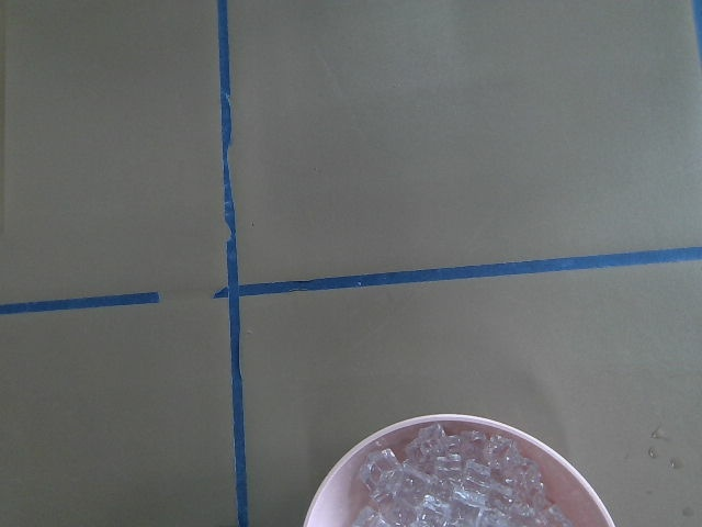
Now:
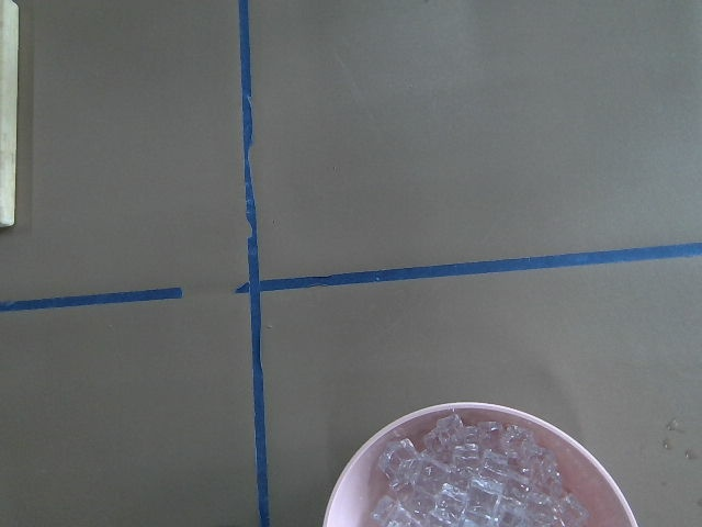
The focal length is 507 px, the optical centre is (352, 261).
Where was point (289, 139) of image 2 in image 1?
[268, 140]
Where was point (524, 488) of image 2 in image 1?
[507, 499]
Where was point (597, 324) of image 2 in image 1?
[582, 330]
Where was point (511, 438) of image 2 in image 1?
[494, 449]
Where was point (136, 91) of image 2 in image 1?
[111, 89]
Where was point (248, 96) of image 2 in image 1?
[227, 94]
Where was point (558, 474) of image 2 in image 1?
[542, 485]
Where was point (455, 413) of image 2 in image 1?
[438, 423]
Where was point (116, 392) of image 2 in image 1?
[92, 399]
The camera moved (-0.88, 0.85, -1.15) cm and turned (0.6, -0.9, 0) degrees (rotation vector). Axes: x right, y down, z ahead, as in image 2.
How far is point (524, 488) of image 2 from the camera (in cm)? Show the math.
Same point in image 1: (507, 499)
Lens distortion: small
Without the rotation = (507, 499) rotated by (-0.6, 0.9, 0) degrees = (517, 507)
Parallax in y = 507 - 488 = 19 px
Pixels from centre = 507 - 261 = 246 px
Depth = (focal length * move down - pixels from centre * move ahead) / parallax = (507 * 0.85 - 246 * (-1.15)) / 19 = (430.95 - (-282.9)) / 19 = 713.85 / 19 = 37.6 cm
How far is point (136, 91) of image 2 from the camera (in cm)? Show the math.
Same point in image 1: (111, 89)
Lens distortion: small
Without the rotation = (111, 89) rotated by (-0.6, 0.9, 0) degrees = (122, 96)
Parallax in x = 122 - 136 = -14 px
Pixels from centre = 122 - 352 = -230 px
Depth = (focal length * move right - pixels from centre * move ahead) / parallax = (507 * (-0.88) - (-230) * (-1.15)) / (-14) = (-446.16 - 264.5) / (-14) = -710.66 / (-14) = 50.8 cm
